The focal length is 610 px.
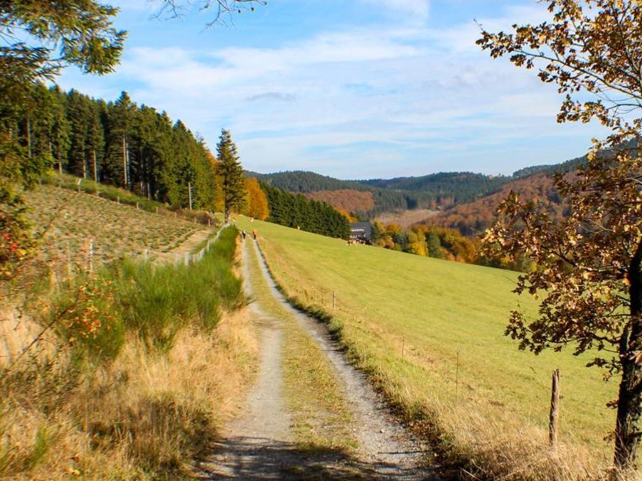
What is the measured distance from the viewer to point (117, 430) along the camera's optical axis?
288 inches

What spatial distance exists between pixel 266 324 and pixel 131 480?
15633 mm

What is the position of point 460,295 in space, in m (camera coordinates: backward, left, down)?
(-54.66, -12.86, 5.02)

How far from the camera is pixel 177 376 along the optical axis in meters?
10.2

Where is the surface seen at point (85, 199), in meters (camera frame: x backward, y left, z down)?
(-67.21, 23.32, -4.36)

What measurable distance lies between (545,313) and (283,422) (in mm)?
5252

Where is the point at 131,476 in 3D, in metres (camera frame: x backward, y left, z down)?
(-6.67, 1.82, 2.34)

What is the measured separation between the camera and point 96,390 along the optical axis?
27.0ft

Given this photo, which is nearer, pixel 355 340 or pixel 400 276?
pixel 355 340

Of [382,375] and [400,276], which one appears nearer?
[382,375]

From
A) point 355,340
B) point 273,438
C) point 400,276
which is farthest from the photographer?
point 400,276

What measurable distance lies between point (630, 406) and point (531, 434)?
6.16ft

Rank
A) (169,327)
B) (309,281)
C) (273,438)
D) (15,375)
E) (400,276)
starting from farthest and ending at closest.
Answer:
(400,276) > (309,281) > (169,327) > (273,438) > (15,375)

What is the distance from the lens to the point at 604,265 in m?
5.57

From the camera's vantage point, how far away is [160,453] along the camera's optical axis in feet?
23.9

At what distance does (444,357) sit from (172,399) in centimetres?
1580

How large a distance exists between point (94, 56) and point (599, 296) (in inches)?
307

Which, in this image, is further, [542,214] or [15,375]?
[15,375]

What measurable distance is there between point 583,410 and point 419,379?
943cm

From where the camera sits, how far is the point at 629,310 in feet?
19.1

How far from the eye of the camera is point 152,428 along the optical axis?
7.79 meters

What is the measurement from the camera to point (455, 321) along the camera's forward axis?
40.7 m

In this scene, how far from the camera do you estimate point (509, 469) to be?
20.4ft
